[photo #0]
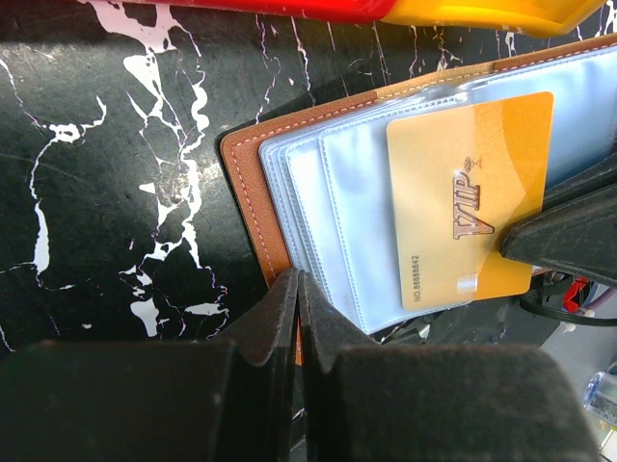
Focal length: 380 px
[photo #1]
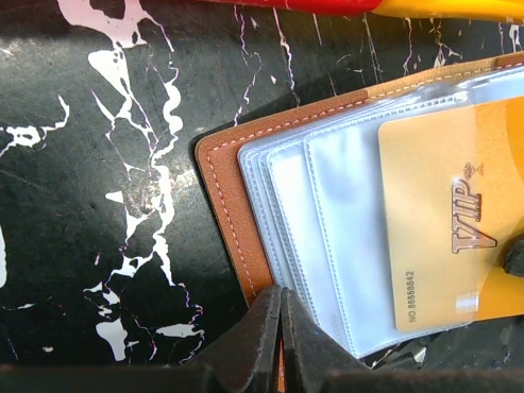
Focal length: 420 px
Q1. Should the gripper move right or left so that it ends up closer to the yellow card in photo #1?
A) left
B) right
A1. B)

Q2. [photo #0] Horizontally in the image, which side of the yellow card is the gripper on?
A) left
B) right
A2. A)

